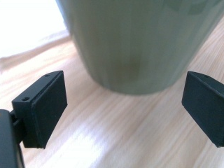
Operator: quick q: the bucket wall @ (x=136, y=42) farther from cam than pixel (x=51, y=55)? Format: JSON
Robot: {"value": false}
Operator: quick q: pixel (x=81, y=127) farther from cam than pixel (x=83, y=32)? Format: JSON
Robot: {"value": true}
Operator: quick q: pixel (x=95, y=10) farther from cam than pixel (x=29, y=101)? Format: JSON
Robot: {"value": true}
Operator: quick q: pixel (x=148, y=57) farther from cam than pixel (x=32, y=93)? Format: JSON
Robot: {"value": true}
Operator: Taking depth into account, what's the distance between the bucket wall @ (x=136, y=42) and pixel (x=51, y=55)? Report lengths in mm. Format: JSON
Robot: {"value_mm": 179}
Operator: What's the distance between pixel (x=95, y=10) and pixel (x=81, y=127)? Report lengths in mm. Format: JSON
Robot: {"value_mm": 129}
